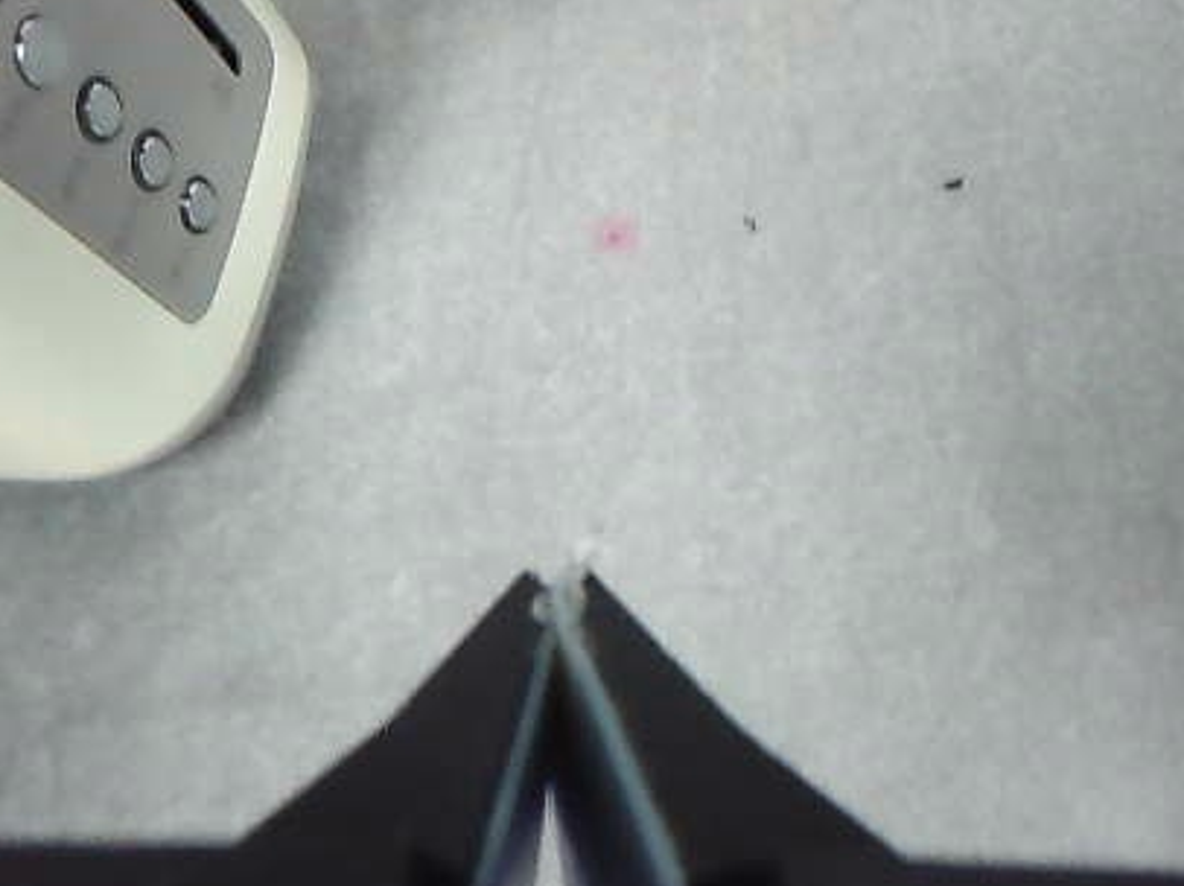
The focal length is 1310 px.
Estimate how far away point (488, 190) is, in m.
0.370
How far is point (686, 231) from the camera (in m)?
0.350
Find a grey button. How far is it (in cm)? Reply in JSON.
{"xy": [42, 53], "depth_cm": 25.9}
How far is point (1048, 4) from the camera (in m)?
0.351
